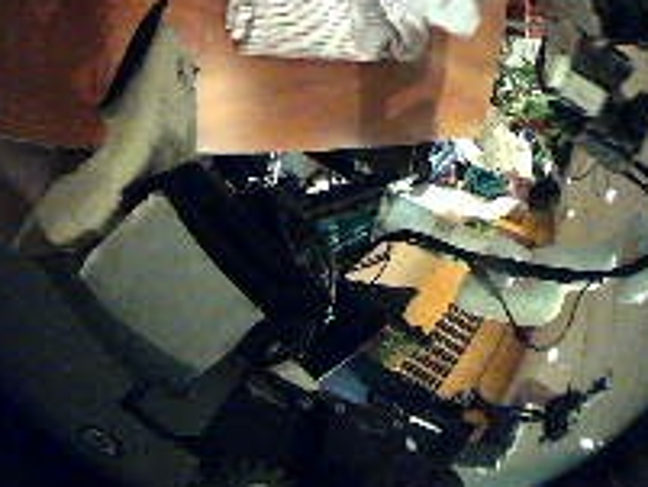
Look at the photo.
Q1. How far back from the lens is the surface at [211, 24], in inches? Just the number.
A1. 4.2

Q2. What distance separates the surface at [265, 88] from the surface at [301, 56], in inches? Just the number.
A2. 1.7

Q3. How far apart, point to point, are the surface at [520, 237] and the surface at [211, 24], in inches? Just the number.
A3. 289.3

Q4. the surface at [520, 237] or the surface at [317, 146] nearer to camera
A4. surface at [317, 146]

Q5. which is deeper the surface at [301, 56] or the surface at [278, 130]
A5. surface at [278, 130]

